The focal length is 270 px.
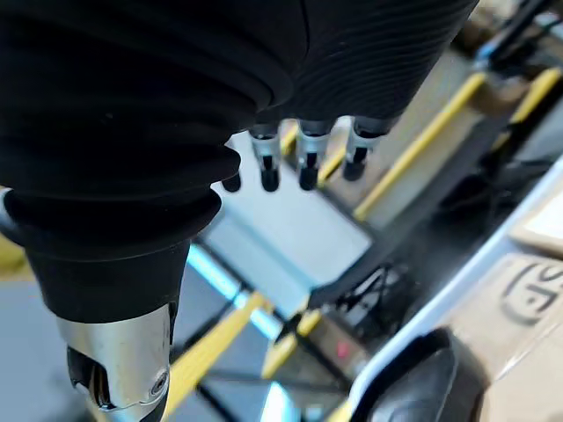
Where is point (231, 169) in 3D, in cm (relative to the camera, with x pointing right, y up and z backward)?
(-1.2, 1.4, -7.1)

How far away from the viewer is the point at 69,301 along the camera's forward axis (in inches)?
2.50

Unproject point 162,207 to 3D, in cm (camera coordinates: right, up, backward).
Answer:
(-2.6, 0.3, -6.2)

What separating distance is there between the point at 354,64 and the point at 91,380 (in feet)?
0.376

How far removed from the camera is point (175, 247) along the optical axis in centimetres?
6.8

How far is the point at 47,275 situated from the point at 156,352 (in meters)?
0.038

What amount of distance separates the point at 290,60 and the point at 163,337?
0.086 metres

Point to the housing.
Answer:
[422, 382]

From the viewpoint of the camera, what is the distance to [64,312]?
6.5 centimetres

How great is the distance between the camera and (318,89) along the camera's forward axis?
0.287 feet

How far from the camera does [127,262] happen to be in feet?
0.207

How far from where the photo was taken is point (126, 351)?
0.073m

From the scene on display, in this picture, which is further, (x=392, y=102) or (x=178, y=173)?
(x=392, y=102)

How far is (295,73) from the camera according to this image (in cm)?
7.0

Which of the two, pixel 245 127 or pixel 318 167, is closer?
pixel 245 127

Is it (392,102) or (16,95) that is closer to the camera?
(16,95)

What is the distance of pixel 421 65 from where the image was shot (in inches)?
3.18

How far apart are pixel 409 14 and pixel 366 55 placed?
0.013 meters
